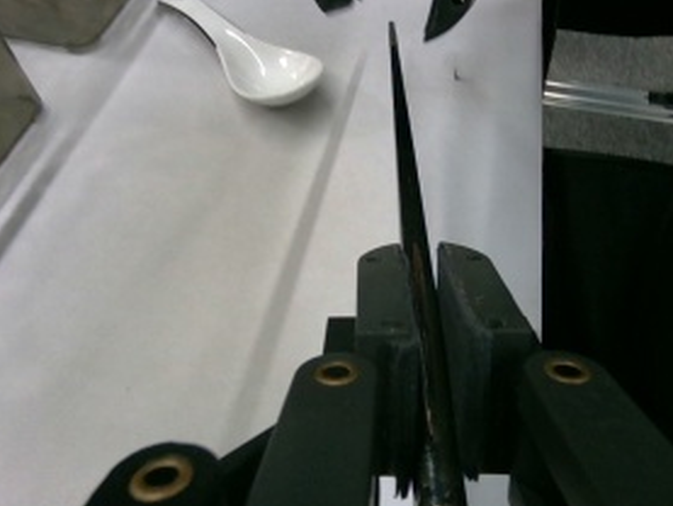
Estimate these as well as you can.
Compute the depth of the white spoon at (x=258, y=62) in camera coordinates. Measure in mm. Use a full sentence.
The depth of the white spoon at (x=258, y=62) is 273 mm.
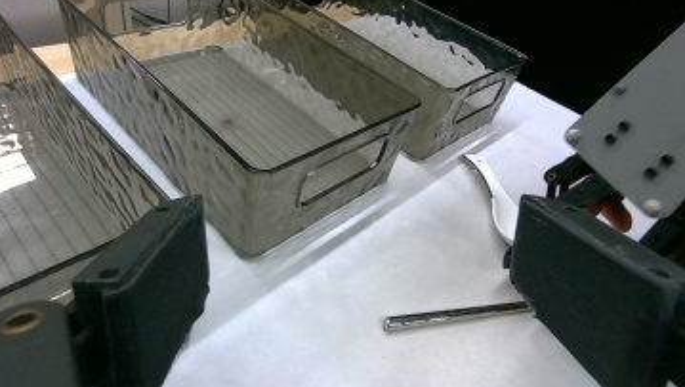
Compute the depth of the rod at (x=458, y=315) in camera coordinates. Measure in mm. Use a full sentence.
The depth of the rod at (x=458, y=315) is 264 mm.
